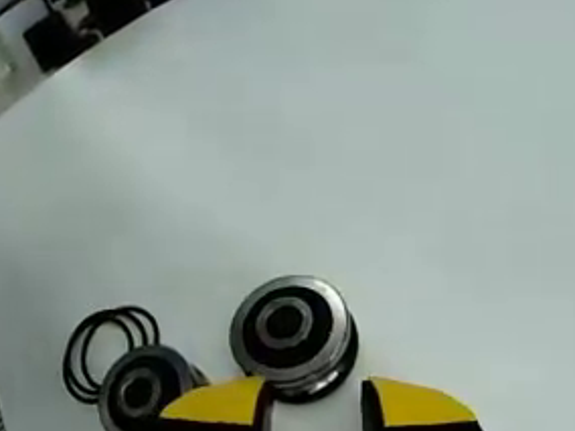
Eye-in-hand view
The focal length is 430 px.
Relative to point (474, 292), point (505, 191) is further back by 2.5cm.
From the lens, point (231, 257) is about 19.2cm away.
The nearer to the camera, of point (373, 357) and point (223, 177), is point (373, 357).
